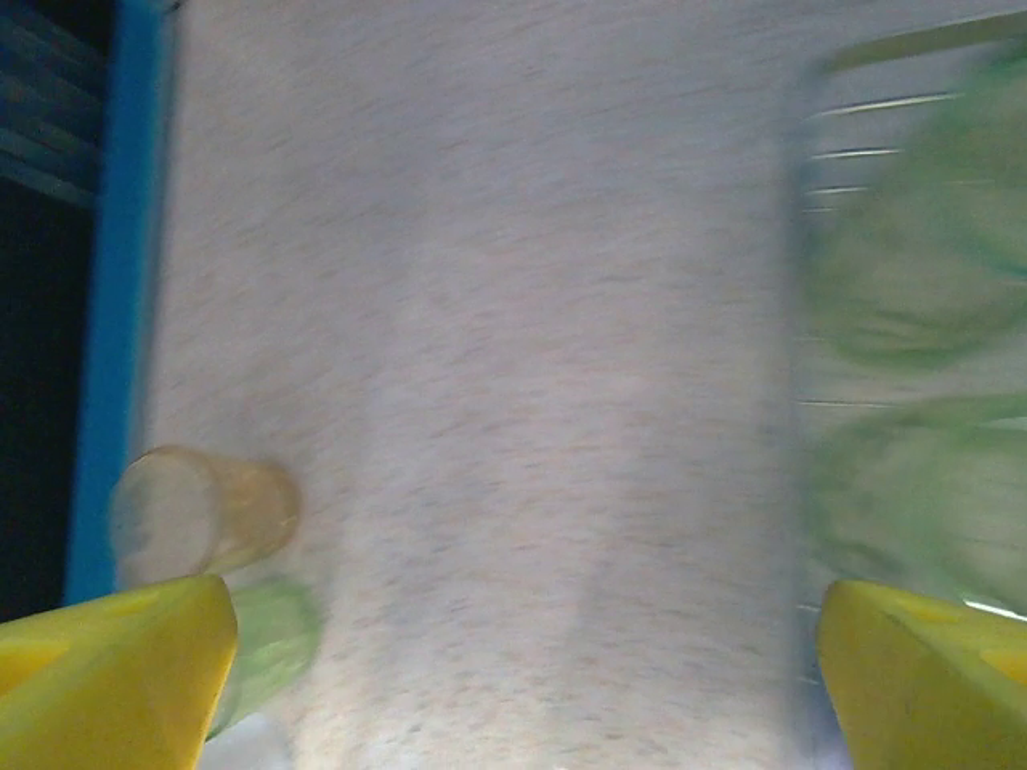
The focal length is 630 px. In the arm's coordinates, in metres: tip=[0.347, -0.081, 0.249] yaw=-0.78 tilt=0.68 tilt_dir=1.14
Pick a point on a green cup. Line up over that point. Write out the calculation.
Green cup: at (271, 636)
Where the gripper would land: (649, 524)
Error right in the picture ≈ -0.205 m
Error up in the picture ≈ -0.065 m
Picture right, in the arm's axes = (cos(yaw), sin(yaw)) = (cos(-0.78), sin(-0.78)) = (0.711, -0.703)
Picture up, in the arm's axes = (-sin(yaw), cos(yaw)) = (0.703, 0.711)
Move = error right * picture right + error up * picture up = -0.205 * (0.711, -0.703) + (-0.065) * (0.703, 0.711) = (-0.191, 0.098) m
Target = tip + move = (0.347, -0.081) + (-0.191, 0.098) = (0.156, 0.017) m
Distance to move = sqrt((-0.191)^2 + 0.098^2) = 0.215 m
Already lined up (within 0.02 m)? 0.215 >= 0.02, so no
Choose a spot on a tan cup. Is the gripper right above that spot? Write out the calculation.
Tan cup: at (201, 509)
Where the gripper would land: (649, 524)
Error right in the picture ≈ -0.216 m
Error up in the picture ≈ 0.006 m
Picture right, in the arm's axes = (cos(yaw), sin(yaw)) = (cos(-0.78), sin(-0.78)) = (0.711, -0.703)
Picture up, in the arm's axes = (-sin(yaw), cos(yaw)) = (0.703, 0.711)
Move = error right * picture right + error up * picture up = -0.216 * (0.711, -0.703) + 0.006 * (0.703, 0.711) = (-0.149, 0.156) m
Target = tip + move = (0.347, -0.081) + (-0.149, 0.156) = (0.198, 0.075) m
Distance to move = sqrt((-0.149)^2 + 0.156^2) = 0.216 m
Lined up (within 0.02 m)? 0.216 >= 0.02, so no
